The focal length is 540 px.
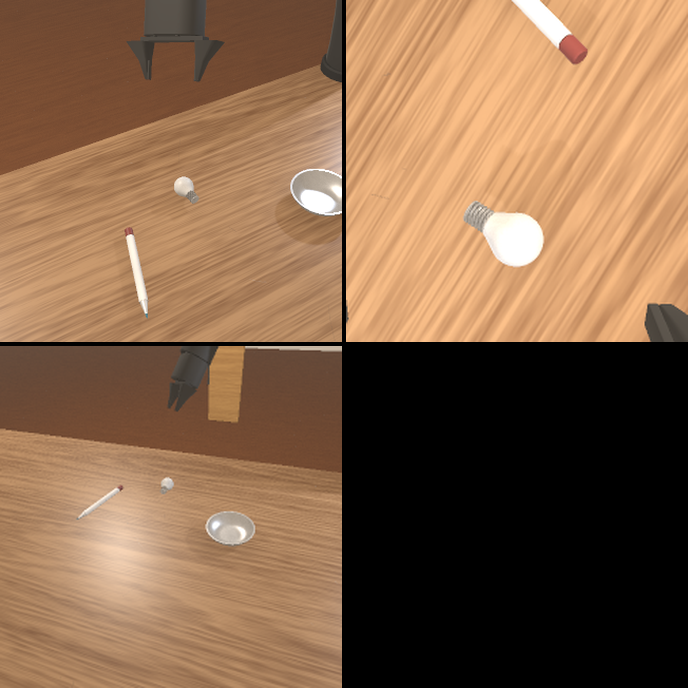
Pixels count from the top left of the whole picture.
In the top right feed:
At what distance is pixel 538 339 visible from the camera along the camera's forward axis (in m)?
0.291

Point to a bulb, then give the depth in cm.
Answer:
(506,234), 27.8 cm

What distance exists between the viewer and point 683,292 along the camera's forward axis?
0.908ft

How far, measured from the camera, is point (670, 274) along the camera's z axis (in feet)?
0.919

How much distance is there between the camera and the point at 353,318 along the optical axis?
0.323 metres
